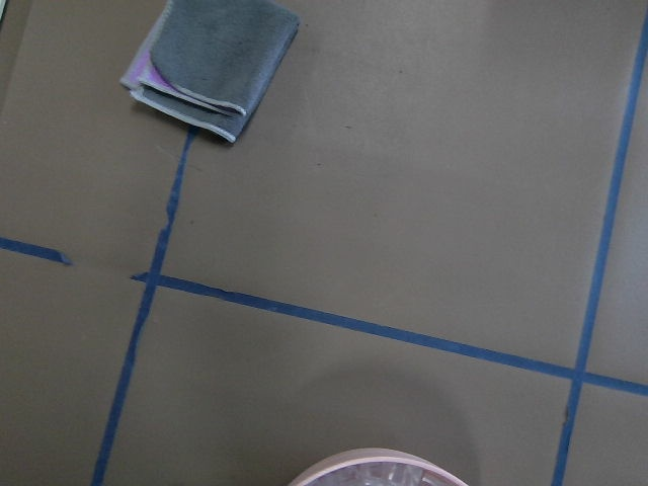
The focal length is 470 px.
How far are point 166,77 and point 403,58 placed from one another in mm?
222

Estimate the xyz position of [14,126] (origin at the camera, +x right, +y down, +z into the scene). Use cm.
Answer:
(-28.6, -10.6, 42.9)

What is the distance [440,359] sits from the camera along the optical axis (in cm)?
43.1

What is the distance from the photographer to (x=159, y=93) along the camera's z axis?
16.87 inches

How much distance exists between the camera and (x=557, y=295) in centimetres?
44.0

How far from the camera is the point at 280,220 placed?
43.4 centimetres

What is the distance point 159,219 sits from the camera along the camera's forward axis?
42.9 cm

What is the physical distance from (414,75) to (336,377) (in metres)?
0.29

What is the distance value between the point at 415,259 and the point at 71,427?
0.34 m

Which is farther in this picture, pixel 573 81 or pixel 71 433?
pixel 573 81

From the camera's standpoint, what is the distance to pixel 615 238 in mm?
446

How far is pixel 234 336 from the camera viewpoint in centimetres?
42.4

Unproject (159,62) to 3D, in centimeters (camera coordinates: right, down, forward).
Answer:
(-15.1, -16.3, 42.5)

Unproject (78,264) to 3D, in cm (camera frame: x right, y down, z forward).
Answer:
(-22.3, 2.1, 42.3)

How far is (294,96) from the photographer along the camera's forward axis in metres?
0.44

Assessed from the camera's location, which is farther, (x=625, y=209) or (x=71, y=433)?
(x=625, y=209)

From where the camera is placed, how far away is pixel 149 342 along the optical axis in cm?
42.0

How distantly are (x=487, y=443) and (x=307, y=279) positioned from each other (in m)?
0.22

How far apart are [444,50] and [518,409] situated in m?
0.35

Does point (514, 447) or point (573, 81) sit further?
point (573, 81)

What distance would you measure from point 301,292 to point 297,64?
21.6cm
